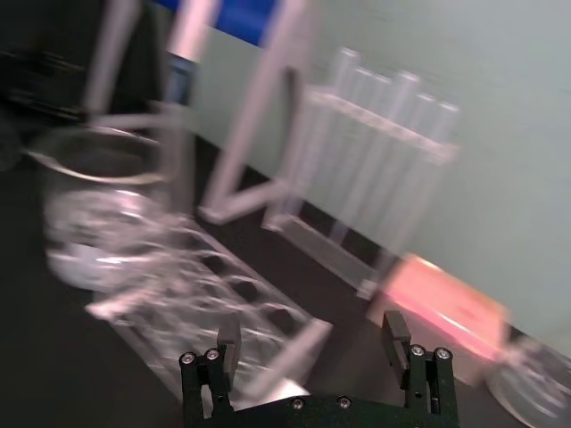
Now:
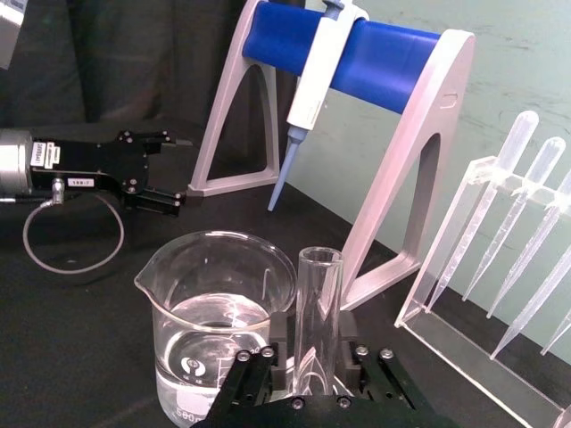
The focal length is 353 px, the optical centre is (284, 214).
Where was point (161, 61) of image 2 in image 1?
out of view
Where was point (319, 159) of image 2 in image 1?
[219, 112]
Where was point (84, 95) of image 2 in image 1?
out of view
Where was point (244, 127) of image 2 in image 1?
[144, 76]
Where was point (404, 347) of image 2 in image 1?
[270, 240]
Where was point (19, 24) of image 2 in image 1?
out of view
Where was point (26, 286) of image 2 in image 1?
out of view
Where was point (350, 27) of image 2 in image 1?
out of view
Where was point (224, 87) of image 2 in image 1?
[116, 21]
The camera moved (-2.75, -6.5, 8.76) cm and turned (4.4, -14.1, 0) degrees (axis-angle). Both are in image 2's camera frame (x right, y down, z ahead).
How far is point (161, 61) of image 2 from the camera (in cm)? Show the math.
Same point in image 1: out of view, so can't triangulate
Estimated depth ≈ 74.0 cm
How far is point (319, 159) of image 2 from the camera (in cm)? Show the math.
Same point in image 1: (219, 112)
Lens distortion: small
Corrected for the turn = (219, 112) rotated by (-4.4, 14.1, 0) degrees = (307, 142)
Disparity in y = 142 − 159 = -17 px
Pixels from centre = 142 − 214 = -72 px
Depth = (focal length × move down − pixels from centre × move ahead) ÷ disparity = (353 × (-6.5) − (-72) × 8.76) ÷ (-17) = (-2294.5 − (-630.72)) ÷ (-17) = -1663.78 ÷ (-17) = 97.9 cm
